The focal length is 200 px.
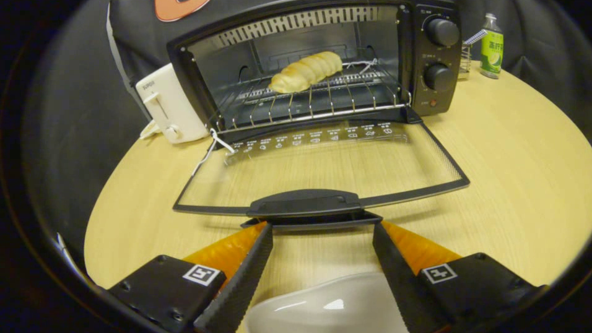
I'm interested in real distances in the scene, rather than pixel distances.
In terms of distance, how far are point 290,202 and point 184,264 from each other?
8.7 cm

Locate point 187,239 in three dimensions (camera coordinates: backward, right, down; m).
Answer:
(-0.190, -0.123, 0.094)

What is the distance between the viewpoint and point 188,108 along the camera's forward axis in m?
0.27

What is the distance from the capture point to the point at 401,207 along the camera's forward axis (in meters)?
0.16

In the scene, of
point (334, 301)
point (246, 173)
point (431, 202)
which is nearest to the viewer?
point (334, 301)

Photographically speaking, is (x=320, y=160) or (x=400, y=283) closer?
(x=400, y=283)

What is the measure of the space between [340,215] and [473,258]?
96mm

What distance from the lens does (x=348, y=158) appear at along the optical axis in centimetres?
21.5

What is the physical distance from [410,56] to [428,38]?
0.03 meters

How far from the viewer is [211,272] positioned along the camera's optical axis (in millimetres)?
74

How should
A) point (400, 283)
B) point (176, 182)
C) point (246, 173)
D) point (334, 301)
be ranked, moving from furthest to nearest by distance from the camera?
point (176, 182) > point (246, 173) > point (334, 301) > point (400, 283)

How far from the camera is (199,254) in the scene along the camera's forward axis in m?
0.10

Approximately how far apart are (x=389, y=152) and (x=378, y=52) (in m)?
0.18

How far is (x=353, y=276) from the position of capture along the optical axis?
124mm

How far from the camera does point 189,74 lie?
18.7 centimetres

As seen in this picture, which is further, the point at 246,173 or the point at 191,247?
the point at 246,173

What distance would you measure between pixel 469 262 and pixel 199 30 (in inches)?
11.54

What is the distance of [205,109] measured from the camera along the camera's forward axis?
0.23 metres

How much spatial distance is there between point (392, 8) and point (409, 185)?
20.8cm

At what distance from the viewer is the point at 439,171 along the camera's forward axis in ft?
0.56

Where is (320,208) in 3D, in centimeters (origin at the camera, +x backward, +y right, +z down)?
(-13.0, 1.5, 3.2)

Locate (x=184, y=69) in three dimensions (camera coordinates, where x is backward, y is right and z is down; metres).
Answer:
(-0.180, -0.132, -0.121)

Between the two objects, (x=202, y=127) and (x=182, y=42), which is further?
(x=202, y=127)
